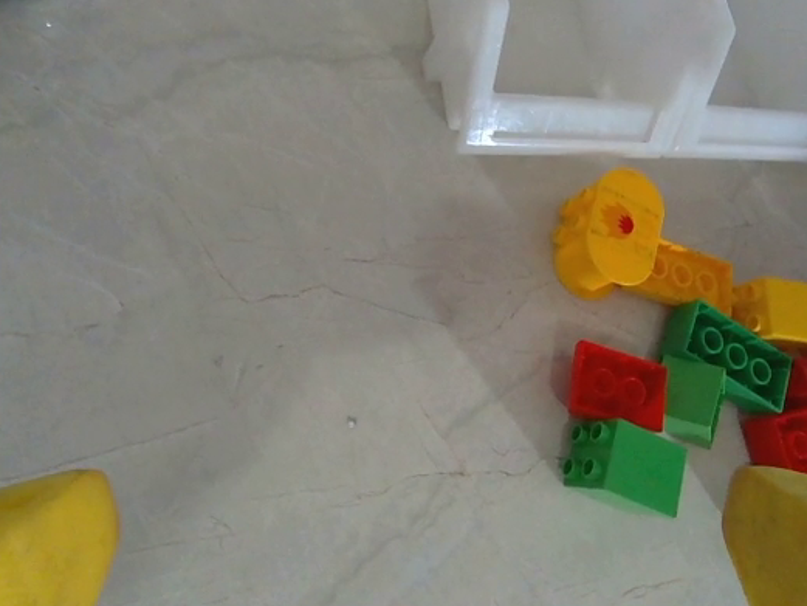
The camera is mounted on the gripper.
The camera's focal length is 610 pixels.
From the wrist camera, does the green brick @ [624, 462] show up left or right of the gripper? right
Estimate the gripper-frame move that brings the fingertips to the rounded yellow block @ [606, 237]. 0.092 meters right; 0.040 meters down; 0.200 meters forward
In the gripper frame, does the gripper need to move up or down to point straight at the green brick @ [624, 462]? down
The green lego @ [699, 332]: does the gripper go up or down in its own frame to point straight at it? down
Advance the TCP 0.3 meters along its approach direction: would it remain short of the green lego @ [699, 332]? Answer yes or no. no
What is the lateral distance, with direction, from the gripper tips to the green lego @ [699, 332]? 0.143 meters right
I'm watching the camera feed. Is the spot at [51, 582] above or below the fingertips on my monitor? below
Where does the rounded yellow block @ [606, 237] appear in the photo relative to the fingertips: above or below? above
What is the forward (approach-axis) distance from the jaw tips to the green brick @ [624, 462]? about 0.129 meters
